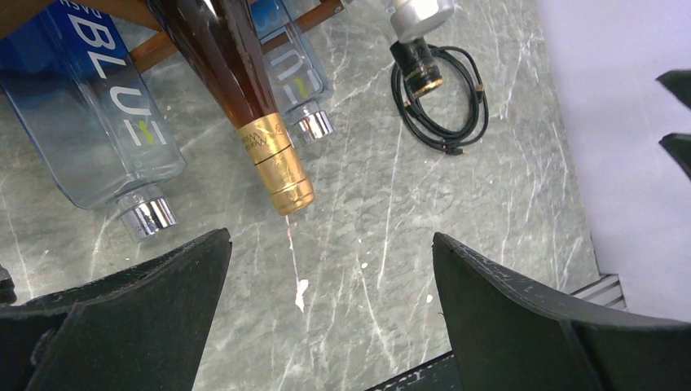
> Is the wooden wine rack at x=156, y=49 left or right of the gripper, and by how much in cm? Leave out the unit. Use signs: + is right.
-14
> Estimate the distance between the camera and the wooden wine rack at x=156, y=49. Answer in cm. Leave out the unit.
27
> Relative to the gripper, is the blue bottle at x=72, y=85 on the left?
yes
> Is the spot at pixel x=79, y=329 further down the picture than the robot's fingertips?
yes
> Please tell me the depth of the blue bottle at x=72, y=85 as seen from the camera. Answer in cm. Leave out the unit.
21
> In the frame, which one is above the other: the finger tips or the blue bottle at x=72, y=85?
the blue bottle at x=72, y=85
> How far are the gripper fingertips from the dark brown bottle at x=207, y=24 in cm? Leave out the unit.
15
